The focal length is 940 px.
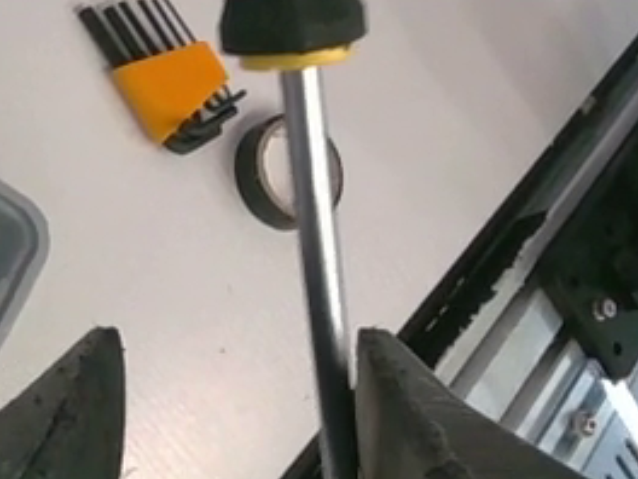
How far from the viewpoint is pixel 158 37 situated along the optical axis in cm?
32.5

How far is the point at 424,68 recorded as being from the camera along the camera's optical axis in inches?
16.44

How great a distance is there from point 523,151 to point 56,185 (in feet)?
0.774

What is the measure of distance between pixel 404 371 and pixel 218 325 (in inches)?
8.22

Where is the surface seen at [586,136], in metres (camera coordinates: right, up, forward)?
(0.133, 0.051, 0.481)

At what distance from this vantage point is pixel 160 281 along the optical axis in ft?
1.033

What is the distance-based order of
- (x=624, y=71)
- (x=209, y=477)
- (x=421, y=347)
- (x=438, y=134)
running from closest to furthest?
(x=209, y=477)
(x=421, y=347)
(x=438, y=134)
(x=624, y=71)

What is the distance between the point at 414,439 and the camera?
99mm

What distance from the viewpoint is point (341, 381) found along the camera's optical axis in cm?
13.3

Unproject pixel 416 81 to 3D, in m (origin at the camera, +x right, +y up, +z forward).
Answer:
(0.042, 0.069, 0.413)

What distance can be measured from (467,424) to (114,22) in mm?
250

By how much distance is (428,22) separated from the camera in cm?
42.6

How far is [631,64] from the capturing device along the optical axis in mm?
523

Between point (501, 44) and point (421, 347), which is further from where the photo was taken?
point (501, 44)

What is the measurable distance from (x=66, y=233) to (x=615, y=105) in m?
0.314

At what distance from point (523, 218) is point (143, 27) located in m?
0.205

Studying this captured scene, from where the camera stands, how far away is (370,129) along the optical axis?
0.390 m

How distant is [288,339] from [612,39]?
0.279m

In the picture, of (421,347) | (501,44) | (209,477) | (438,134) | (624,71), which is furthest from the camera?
(624,71)

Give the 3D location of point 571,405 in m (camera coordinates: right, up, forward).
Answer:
(0.113, -0.074, 0.431)

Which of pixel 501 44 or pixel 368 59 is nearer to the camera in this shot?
pixel 368 59

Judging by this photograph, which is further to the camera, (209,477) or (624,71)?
(624,71)

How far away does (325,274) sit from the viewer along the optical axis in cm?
12.4
